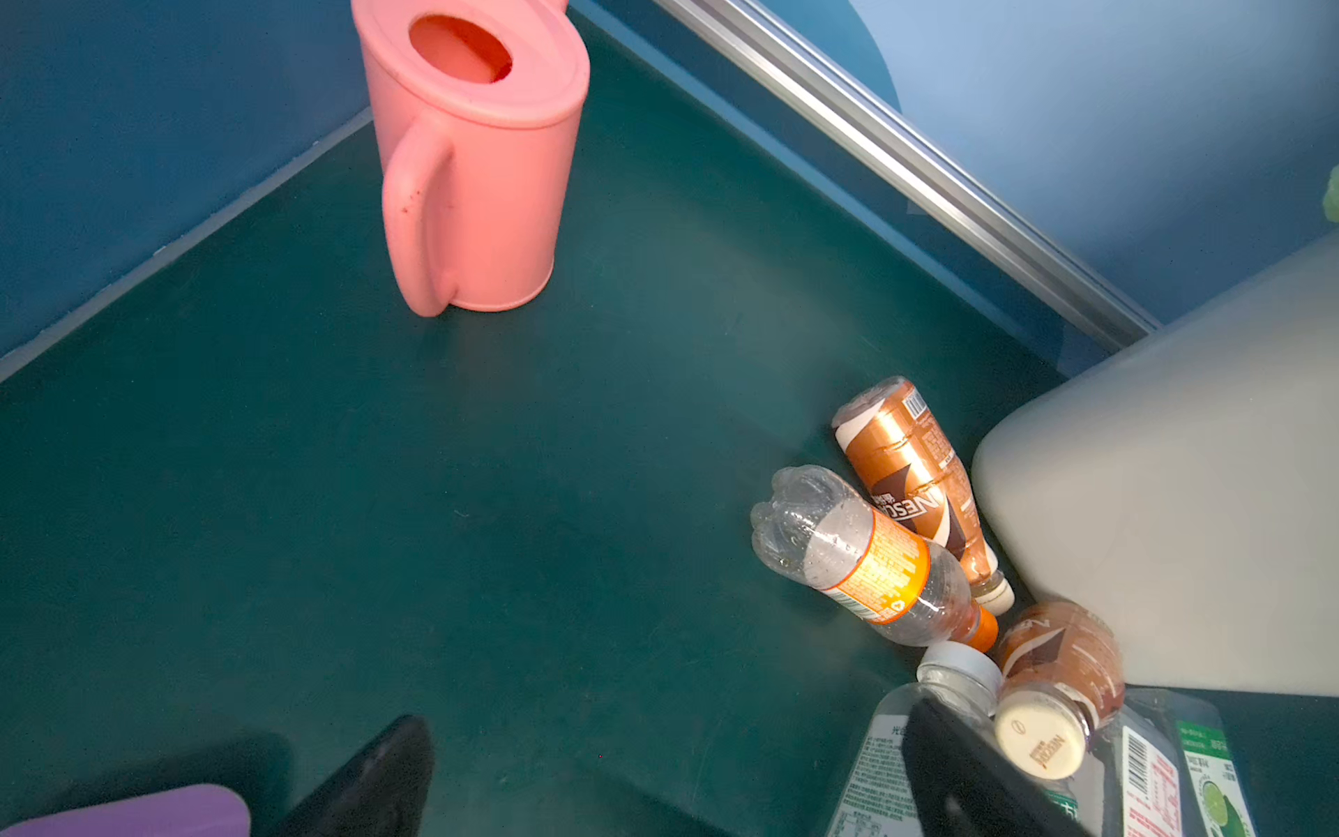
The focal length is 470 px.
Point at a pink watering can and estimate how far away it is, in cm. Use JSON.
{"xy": [448, 167], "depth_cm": 19.7}
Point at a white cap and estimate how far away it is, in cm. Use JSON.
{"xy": [1039, 727], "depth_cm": 21.2}
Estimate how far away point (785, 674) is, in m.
0.271
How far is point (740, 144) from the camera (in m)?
0.437
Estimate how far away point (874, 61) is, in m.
0.372
